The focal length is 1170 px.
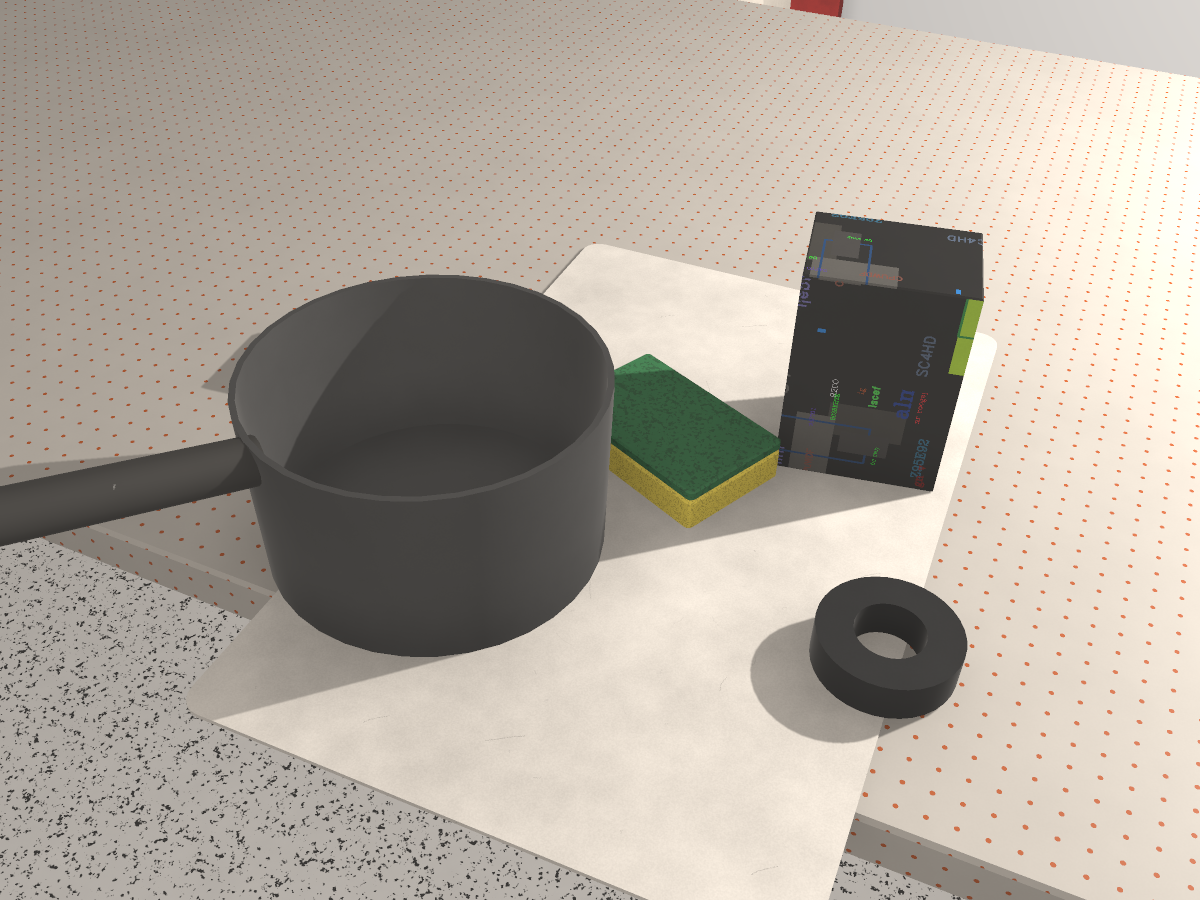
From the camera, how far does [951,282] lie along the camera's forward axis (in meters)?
0.55

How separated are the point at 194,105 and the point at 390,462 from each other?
0.51 metres

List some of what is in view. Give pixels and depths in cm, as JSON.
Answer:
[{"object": "sponge", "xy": [684, 443], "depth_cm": 59.9}]

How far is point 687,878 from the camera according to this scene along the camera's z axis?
44.1cm

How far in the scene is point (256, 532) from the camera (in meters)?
0.58

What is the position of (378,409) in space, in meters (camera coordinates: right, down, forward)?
(-0.118, -0.022, 0.624)

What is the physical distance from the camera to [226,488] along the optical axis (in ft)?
1.57

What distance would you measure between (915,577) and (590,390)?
18.1cm

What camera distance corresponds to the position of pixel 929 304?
546 millimetres

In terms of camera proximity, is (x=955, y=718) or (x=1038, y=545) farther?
(x=1038, y=545)

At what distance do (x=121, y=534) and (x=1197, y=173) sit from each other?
0.82 meters

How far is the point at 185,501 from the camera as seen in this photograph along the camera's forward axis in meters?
0.47

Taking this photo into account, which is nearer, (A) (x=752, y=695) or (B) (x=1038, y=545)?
(A) (x=752, y=695)

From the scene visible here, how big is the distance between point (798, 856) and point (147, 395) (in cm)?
43.9

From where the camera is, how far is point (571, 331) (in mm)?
568

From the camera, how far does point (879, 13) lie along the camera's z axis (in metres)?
3.12

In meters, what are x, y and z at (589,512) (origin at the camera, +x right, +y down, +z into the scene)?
(-0.005, 0.028, 0.526)

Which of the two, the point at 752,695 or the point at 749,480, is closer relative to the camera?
the point at 752,695
